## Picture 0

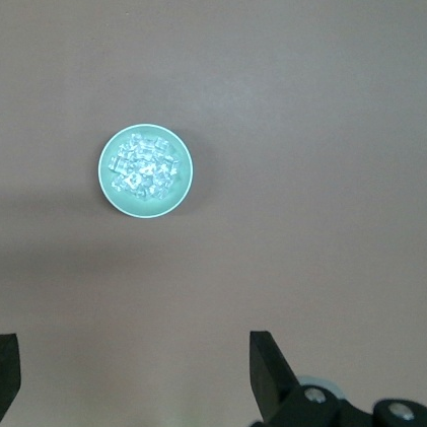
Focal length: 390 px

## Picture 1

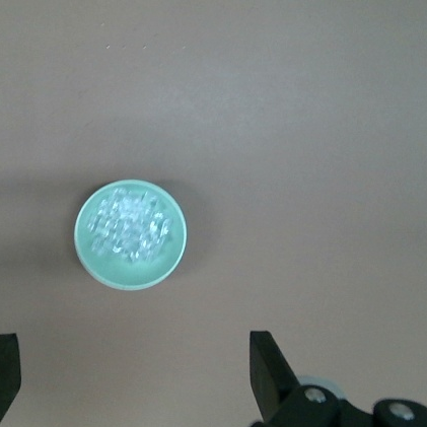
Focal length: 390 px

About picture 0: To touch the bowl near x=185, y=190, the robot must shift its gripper 5.1 centimeters to the right, 2.1 centimeters up and 41.6 centimeters forward.
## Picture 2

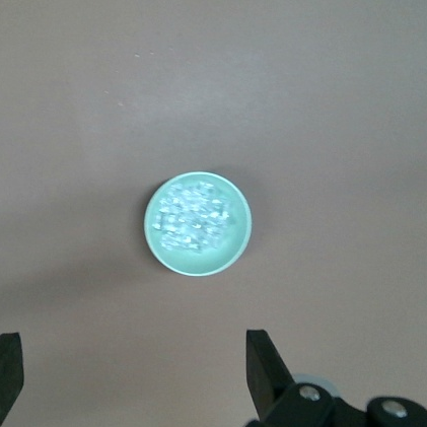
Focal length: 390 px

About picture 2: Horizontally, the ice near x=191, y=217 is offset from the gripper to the right.
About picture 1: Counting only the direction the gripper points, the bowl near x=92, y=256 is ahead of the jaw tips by 32.6 centimeters.
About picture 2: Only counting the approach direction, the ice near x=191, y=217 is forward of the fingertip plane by 36.2 centimeters.
